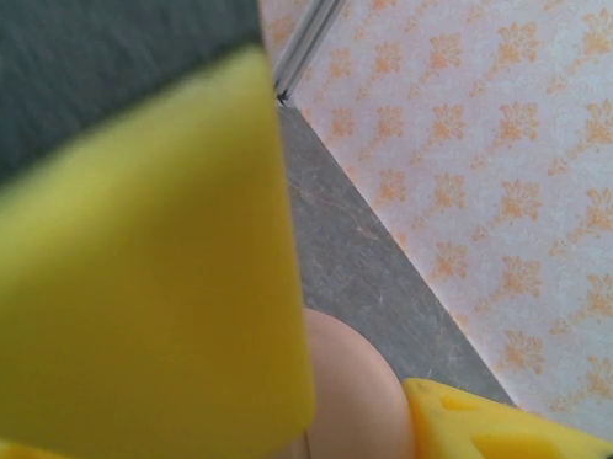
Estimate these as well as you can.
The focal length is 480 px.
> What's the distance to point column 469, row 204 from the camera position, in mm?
The camera is 650 mm from point column 469, row 204.
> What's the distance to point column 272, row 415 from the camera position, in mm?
The camera is 63 mm from point column 272, row 415.
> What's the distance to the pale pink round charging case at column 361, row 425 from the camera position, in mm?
The camera is 76 mm from the pale pink round charging case at column 361, row 425.
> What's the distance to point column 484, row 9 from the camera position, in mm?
The camera is 615 mm from point column 484, row 9.
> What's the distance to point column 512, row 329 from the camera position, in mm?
The camera is 622 mm from point column 512, row 329.
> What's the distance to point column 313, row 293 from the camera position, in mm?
The camera is 552 mm from point column 313, row 293.
